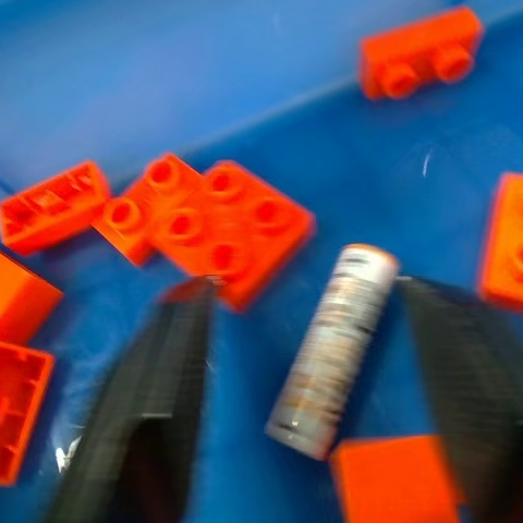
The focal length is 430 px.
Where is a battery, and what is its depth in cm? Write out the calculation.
Position in the image: (307, 411)
Opposite edges: (293, 448), (376, 248)
Apparent size = √((376 − 293)² + (448 − 248)²) = 217 px
Physical size ≈ 5.5 cm
Depth = focal length × physical size ÷ apparent size = 430 × 5.5 ÷ 217 = 10.9 cm
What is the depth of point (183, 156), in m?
0.153
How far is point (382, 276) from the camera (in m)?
0.112
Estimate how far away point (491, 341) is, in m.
0.071
